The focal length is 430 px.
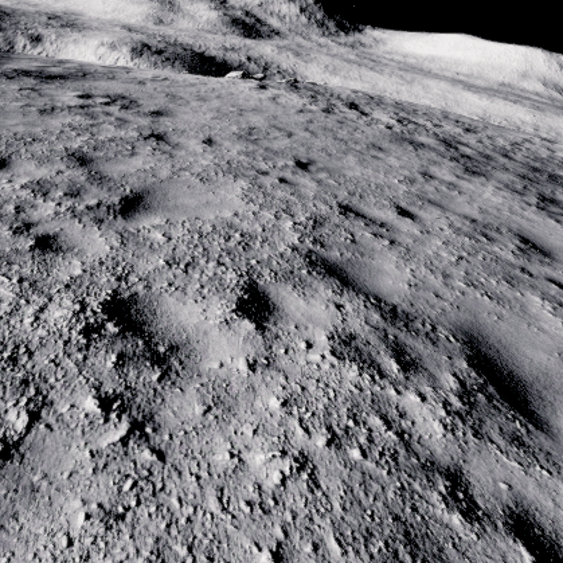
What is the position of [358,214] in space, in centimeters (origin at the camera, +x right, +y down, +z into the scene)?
(110, -100, 629)

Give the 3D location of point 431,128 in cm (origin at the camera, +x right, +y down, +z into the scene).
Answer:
(608, -628, 1755)

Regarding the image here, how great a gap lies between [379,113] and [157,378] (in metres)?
18.7

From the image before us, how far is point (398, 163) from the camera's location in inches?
400

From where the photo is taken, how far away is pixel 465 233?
6.57 m

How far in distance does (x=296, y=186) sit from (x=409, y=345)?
4.08 metres

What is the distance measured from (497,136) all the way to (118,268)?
66.8 ft

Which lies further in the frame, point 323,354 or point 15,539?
point 323,354

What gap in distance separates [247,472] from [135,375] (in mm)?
925

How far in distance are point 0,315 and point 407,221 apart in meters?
5.40

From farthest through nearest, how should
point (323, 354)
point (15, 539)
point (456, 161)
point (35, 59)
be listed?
1. point (35, 59)
2. point (456, 161)
3. point (323, 354)
4. point (15, 539)

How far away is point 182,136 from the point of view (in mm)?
8412

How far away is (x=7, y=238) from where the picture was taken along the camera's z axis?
377 cm

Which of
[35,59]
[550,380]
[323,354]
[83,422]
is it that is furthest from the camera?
[35,59]

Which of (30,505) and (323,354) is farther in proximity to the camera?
(323,354)

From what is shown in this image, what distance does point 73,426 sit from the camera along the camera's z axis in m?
2.23

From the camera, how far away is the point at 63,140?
6.66 metres

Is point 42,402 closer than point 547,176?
Yes

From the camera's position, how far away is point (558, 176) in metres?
12.9

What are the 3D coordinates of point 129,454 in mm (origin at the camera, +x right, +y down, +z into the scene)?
(-764, 862, 2157)

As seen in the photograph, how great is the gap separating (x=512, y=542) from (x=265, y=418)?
133 centimetres

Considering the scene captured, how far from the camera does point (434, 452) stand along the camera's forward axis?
258 centimetres

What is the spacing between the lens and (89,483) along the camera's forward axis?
199cm
